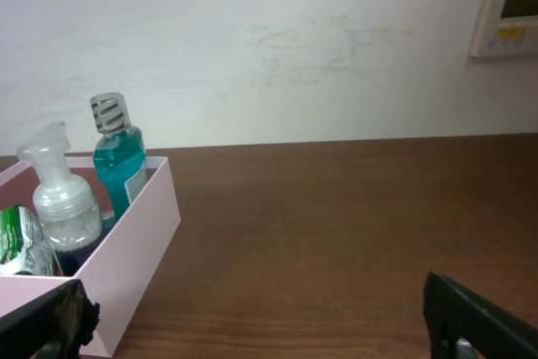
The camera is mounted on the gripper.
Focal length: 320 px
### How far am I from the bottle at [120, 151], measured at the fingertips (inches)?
10

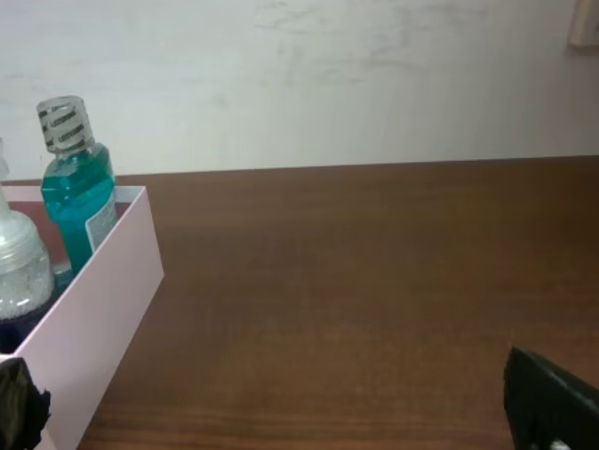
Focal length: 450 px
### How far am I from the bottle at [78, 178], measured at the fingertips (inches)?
10

